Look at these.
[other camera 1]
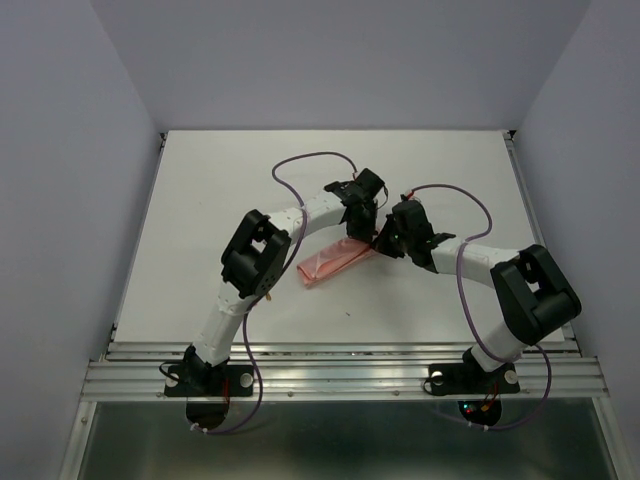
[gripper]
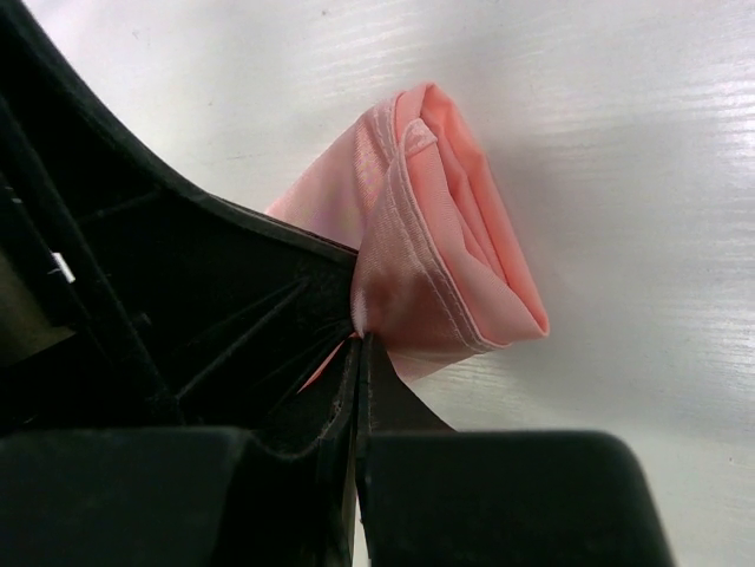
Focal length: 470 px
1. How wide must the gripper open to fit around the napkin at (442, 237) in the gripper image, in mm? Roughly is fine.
53mm
